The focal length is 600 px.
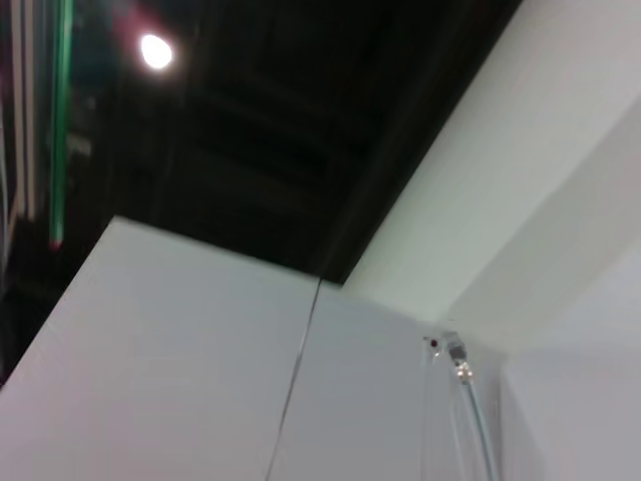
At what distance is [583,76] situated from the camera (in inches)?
52.68

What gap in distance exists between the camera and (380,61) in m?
3.22

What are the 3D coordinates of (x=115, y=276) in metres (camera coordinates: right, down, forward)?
(-0.352, 0.057, 1.015)

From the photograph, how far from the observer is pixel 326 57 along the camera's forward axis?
330.4 cm

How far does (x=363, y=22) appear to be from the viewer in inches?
123.30

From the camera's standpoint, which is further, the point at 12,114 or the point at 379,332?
the point at 12,114

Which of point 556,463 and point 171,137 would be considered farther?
point 171,137

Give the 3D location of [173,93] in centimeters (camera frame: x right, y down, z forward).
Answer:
(-93.9, -90.8, 373.1)

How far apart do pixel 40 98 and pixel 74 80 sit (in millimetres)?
241

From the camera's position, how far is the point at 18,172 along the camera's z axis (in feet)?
13.86

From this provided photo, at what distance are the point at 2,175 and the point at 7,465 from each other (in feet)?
12.89

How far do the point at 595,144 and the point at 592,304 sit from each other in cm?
44.2

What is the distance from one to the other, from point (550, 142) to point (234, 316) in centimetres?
83.5

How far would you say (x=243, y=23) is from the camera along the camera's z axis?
3322 millimetres

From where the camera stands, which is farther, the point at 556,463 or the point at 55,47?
the point at 55,47

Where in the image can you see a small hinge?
(462, 372)

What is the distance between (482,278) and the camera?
1516mm

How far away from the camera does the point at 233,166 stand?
3962 mm
